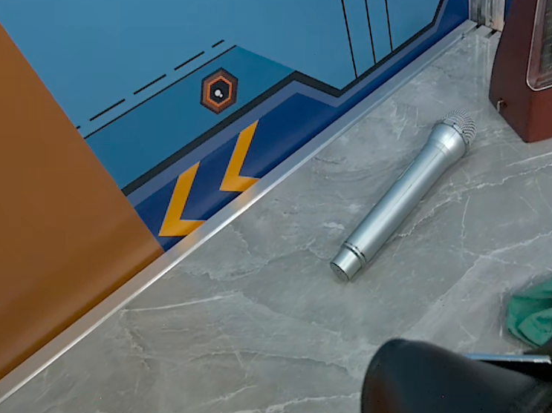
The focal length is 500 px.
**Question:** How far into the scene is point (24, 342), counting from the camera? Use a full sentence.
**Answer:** The camera sees point (24, 342) at a depth of 58.1cm.

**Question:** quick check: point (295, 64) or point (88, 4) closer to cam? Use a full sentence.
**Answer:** Of point (295, 64) and point (88, 4), nearest the camera position is point (88, 4).

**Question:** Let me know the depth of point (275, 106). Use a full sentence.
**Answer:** The estimated depth of point (275, 106) from the camera is 63.2cm.

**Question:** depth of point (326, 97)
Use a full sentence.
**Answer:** In camera coordinates, point (326, 97) has a depth of 67.7cm.

